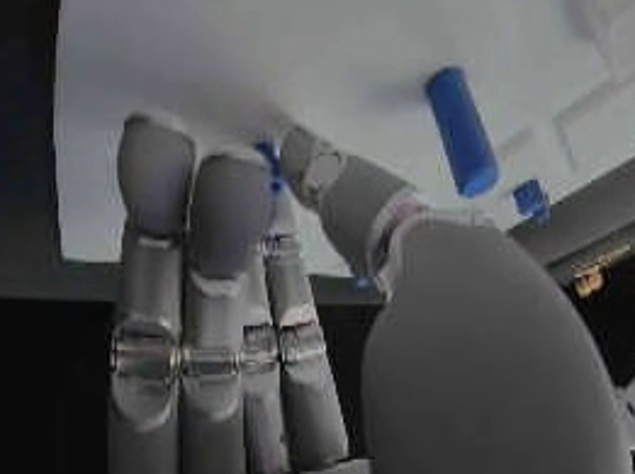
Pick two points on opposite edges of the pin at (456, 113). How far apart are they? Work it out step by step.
Actual size ≈ 4.0 cm
Opposite edges: (442, 69), (482, 193)
Size in pixels = √((482 - 442)² + (193 - 69)²) = 130 px
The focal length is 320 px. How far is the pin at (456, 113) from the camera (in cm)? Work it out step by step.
Depth = focal length × actual size / size in pixels = 320 × 4.0 / 130 = 9.8 cm
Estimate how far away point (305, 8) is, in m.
0.086
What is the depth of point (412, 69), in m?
0.118
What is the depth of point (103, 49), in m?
0.072
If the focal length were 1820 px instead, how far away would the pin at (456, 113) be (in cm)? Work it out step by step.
Depth = focal length × actual size / size in pixels = 1820 × 4.0 / 130 = 56.0 cm
